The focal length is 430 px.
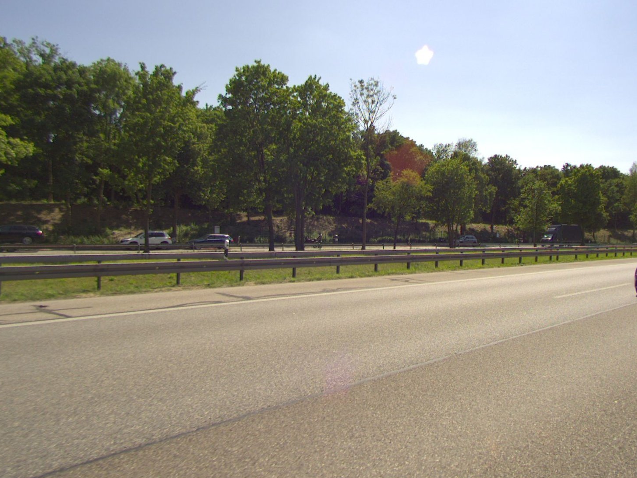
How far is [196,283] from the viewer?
14657 millimetres

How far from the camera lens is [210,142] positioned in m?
30.5

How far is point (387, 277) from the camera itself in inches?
609

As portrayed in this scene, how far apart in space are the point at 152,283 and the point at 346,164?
1716cm

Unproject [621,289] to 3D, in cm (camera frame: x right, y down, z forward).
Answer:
(867, 140, 1195)

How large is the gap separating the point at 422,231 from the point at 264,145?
53968 millimetres

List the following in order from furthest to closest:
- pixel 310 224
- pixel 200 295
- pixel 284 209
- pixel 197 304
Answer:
pixel 310 224 → pixel 284 209 → pixel 200 295 → pixel 197 304

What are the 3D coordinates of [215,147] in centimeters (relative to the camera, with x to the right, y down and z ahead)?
(-704, -612, 3036)

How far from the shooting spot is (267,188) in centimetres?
3039

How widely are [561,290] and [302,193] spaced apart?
65.2 ft

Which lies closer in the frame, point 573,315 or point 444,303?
point 573,315

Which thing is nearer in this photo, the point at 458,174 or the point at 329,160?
the point at 329,160

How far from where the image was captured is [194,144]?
44.0 metres

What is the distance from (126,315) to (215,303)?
73.4 inches

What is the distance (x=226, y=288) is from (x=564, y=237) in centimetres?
7586

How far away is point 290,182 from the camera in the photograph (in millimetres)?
28575

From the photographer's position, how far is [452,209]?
1537 inches

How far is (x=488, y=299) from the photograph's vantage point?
10038 mm

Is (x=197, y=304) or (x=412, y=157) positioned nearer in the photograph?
(x=197, y=304)

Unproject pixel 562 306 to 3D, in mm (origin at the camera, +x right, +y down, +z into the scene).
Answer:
(5259, 1384, 9056)

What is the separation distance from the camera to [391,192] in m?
30.9

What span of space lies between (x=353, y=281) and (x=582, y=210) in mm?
51205

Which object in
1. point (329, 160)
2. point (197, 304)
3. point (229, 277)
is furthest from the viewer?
point (329, 160)
